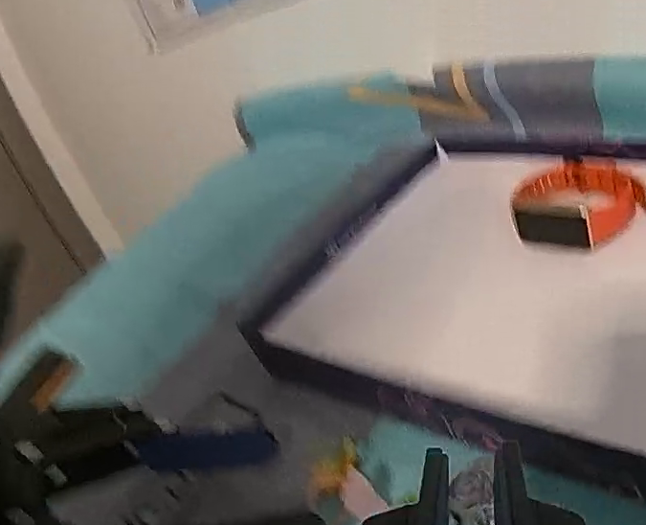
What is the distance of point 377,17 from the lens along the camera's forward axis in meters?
0.484

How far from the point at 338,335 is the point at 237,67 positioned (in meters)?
0.477

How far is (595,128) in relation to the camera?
0.371m

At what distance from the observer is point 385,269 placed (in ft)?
1.084

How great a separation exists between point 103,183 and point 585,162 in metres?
1.237

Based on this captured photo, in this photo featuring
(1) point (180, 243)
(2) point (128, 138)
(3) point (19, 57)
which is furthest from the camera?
(3) point (19, 57)

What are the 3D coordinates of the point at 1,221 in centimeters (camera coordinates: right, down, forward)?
(-81.7, -11.7, 131.7)

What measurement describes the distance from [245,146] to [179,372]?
47.6 centimetres

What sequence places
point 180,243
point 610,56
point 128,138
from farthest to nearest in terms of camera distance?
point 128,138, point 180,243, point 610,56

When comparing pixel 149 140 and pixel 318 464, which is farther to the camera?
pixel 149 140

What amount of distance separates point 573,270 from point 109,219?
1.407 metres

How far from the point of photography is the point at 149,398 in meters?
0.341

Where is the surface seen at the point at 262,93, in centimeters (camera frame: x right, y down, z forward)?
(-7.7, -19.7, 67.2)

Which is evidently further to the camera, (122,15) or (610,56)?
(122,15)

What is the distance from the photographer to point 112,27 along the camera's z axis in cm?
83.7

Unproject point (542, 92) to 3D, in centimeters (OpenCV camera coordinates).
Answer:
(15.2, -12.6, 39.0)

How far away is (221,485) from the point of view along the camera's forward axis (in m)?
0.257

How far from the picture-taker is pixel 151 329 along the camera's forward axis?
40.9cm

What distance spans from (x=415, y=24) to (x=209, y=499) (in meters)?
0.389

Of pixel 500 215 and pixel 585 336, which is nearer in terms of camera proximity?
pixel 585 336

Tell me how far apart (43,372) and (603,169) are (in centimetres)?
42.7

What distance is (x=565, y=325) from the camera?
236 millimetres

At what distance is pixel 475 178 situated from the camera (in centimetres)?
36.3
